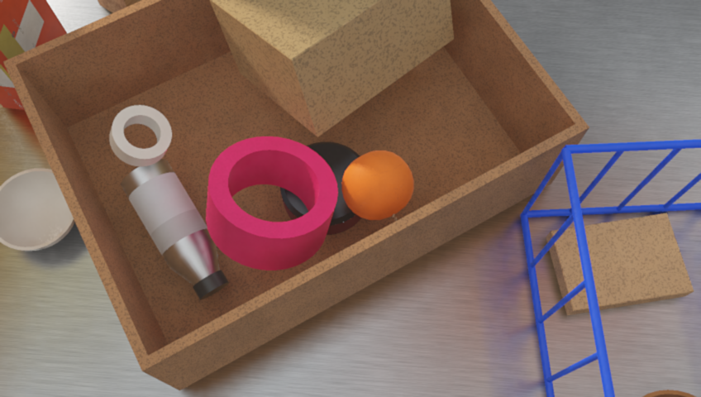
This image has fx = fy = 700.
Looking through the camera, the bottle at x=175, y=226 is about 62.0 cm away.
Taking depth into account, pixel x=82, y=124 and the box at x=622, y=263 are 54.2 cm apart.
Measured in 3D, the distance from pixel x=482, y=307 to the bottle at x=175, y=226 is 28.7 cm.
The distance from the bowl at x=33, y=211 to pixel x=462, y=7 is 45.4 cm.
